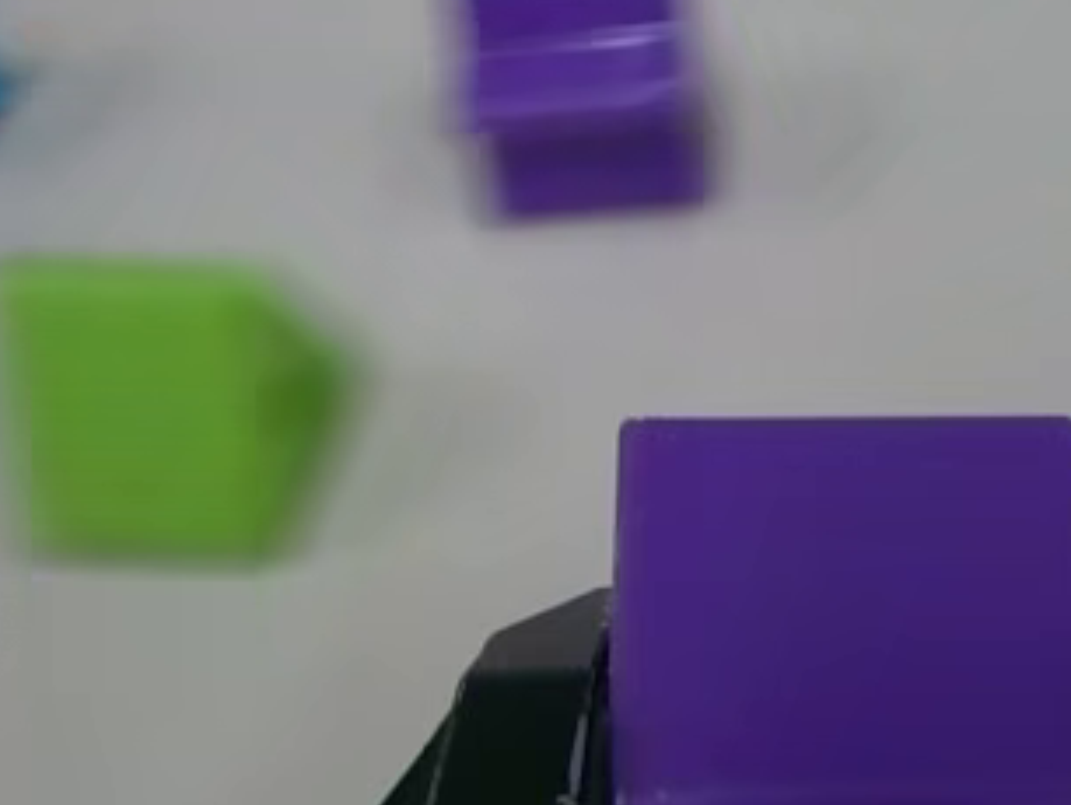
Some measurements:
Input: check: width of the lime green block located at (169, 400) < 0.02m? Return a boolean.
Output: False
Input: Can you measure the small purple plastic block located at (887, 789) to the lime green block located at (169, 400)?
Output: Around 0.098m
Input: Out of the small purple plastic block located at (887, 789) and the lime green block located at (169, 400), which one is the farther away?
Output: The lime green block
